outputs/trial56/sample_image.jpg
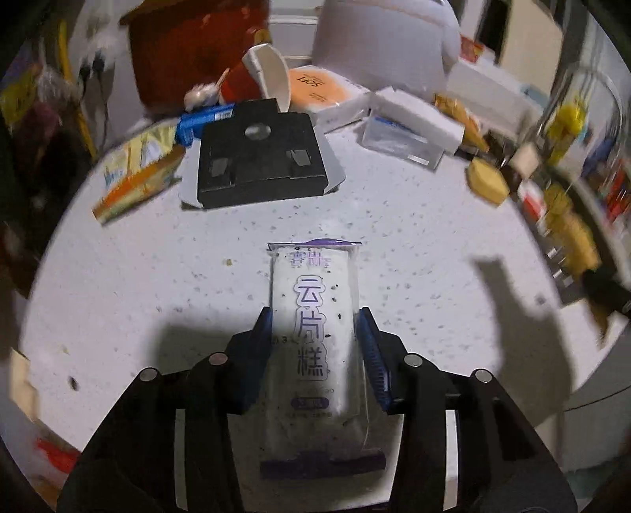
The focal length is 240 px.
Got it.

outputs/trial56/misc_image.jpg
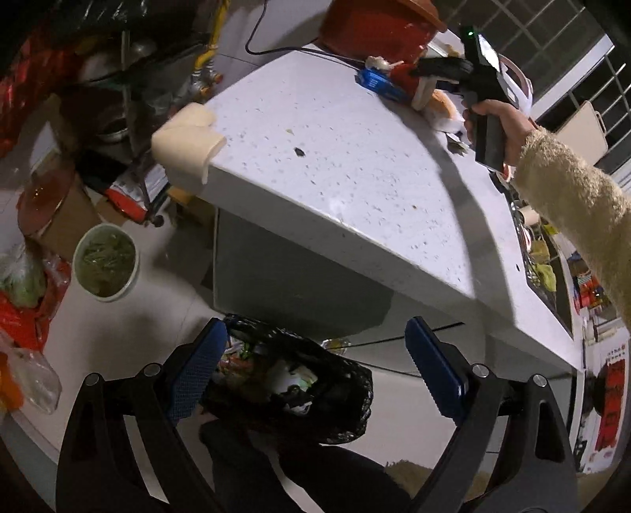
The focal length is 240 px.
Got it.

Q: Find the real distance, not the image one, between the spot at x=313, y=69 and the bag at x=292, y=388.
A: 33.3 inches.
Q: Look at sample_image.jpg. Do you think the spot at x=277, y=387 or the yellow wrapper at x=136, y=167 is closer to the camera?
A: The spot at x=277, y=387.
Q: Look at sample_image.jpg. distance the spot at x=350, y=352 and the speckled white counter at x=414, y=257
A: 3.7 inches.
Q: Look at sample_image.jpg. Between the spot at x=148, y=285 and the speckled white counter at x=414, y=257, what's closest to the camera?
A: The spot at x=148, y=285.
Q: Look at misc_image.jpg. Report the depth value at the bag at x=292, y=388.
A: 28.6 inches.
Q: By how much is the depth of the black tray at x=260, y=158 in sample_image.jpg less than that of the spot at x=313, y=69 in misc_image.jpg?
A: 4.2 inches.
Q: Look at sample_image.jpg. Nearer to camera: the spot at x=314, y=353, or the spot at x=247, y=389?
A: The spot at x=247, y=389.
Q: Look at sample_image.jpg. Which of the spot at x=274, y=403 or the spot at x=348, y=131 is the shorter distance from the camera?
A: The spot at x=274, y=403.
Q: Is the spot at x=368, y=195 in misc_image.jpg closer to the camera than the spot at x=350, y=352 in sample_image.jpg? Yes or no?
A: No.
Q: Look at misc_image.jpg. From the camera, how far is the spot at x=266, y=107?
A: 7.7 inches.
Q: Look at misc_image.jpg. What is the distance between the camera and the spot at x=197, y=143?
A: 5.6 inches.
